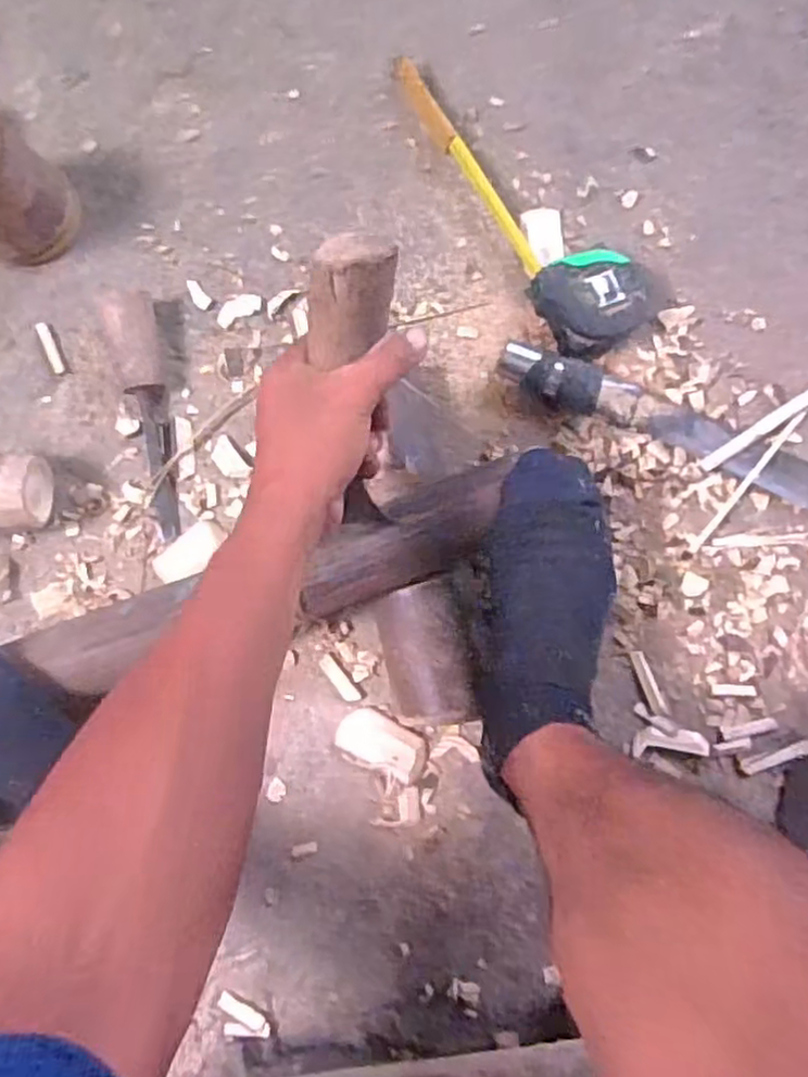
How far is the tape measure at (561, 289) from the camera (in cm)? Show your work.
Opposite edges: (405, 57), (596, 359)
Physical size ≈ 29.6 cm
Apparent size = √((596 − 405)² + (359 − 57)²) = 357 px
Focal length ≈ 760 px
Distance = focal length × physical size / apparent size = 760 × 29.6 / 357 = 63.0 cm
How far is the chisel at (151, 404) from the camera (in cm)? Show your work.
Opposite edges: (115, 292), (180, 531)
Physical size ≈ 20.3 cm
Apparent size = √((180 − 115)² + (531 − 292)²) = 248 px
Distance = focal length × physical size / apparent size = 760 × 20.3 / 248 = 62.2 cm
